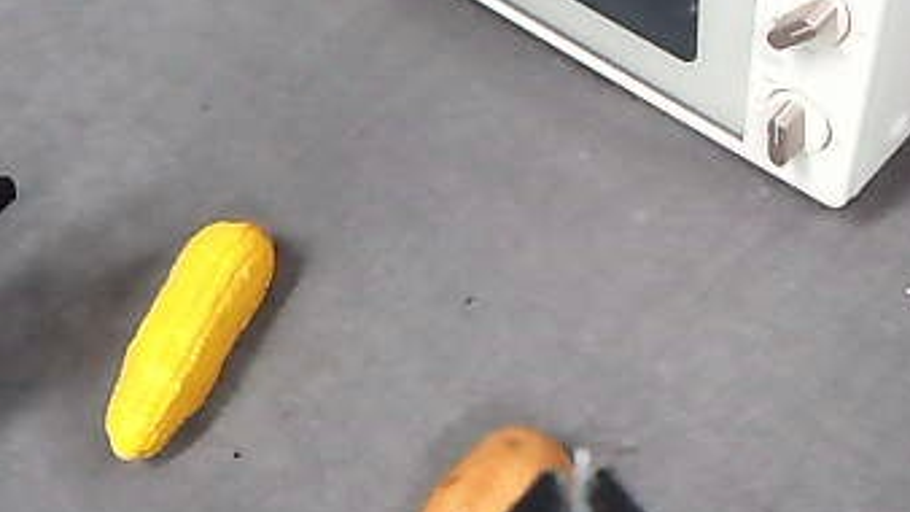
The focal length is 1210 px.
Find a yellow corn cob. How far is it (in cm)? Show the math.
Location: (208, 303)
Endpoints: (119, 454), (250, 225)
Apparent span = √((250 − 119)² + (454 − 225)²) = 264 px
Physical span ≈ 12.9 cm
Distance = focal length × physical span / apparent span = 1210 × 12.9 / 264 = 59.1 cm
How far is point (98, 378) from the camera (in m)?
0.623
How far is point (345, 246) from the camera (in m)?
0.662
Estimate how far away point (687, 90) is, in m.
0.652
